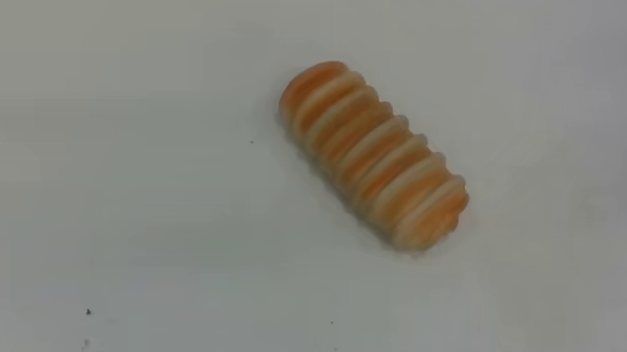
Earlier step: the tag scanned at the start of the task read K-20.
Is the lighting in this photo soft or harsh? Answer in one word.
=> Soft
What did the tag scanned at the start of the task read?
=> The tag read K-20.
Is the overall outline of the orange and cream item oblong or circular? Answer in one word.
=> Oblong
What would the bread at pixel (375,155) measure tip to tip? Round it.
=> The maximum extent of the bread at pixel (375,155) is roughly 14 cm.
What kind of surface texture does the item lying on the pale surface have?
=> Ridges running across it
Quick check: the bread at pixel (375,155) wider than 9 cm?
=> No.
